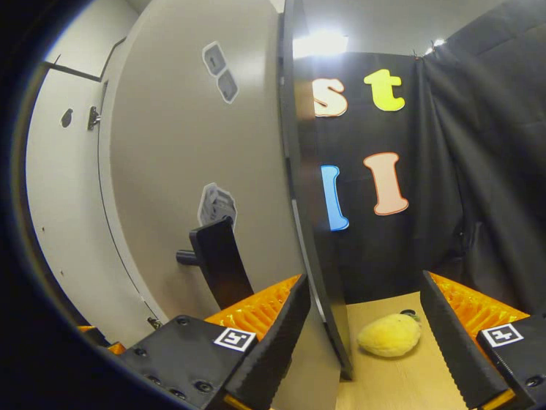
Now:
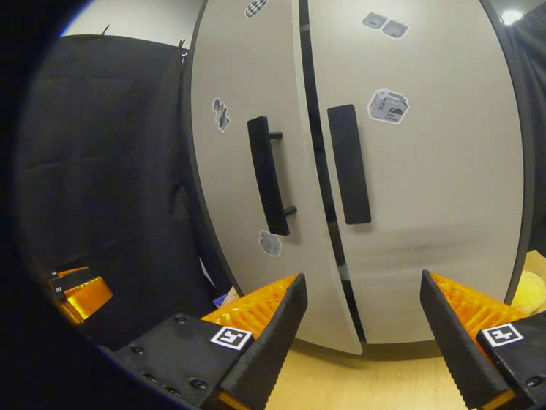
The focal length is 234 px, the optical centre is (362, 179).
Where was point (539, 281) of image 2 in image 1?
[411, 326]
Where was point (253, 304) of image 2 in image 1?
on the gripper
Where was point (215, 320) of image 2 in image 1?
on the gripper
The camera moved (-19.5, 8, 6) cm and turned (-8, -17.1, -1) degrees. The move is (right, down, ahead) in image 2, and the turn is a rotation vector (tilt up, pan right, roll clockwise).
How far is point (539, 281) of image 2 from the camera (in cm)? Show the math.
Same point in image 1: (411, 326)
Lens distortion: too large to triangulate
Depth ≈ 44.9 cm
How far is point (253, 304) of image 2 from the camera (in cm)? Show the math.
Same point in image 1: it moves with the camera, so can't triangulate
Depth ≈ 9.6 cm
